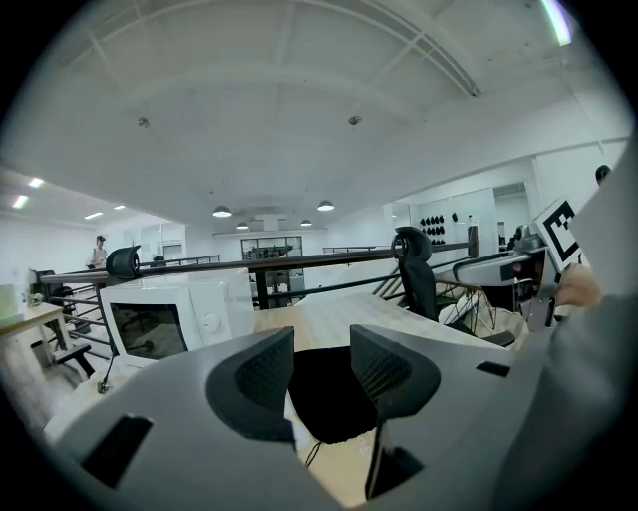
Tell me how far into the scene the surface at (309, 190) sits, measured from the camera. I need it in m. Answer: 4.97
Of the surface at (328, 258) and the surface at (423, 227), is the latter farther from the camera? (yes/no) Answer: yes
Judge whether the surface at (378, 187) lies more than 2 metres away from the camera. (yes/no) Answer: yes
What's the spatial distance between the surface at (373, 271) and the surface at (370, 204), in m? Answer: 2.45
